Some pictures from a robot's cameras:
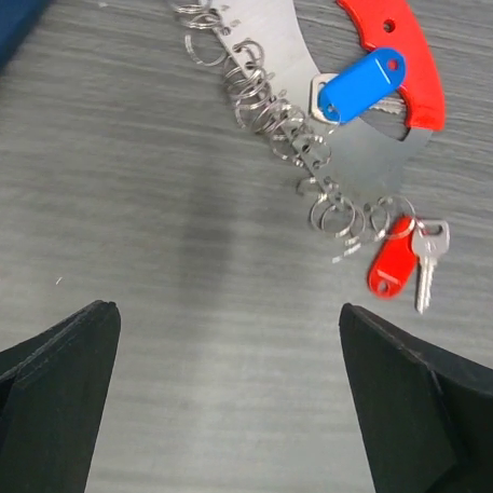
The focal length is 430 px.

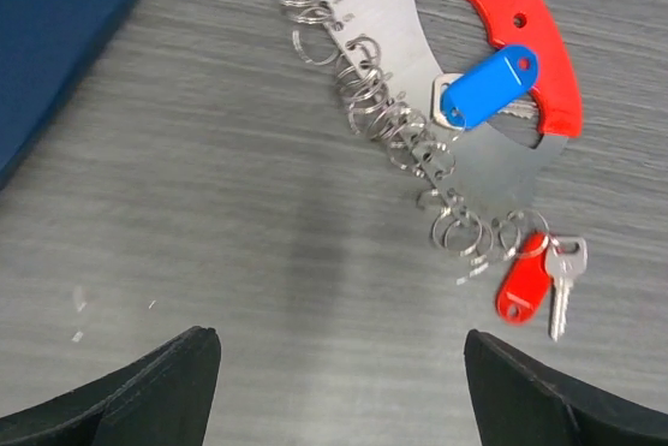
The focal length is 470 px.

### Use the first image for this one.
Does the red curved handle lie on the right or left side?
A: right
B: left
A: right

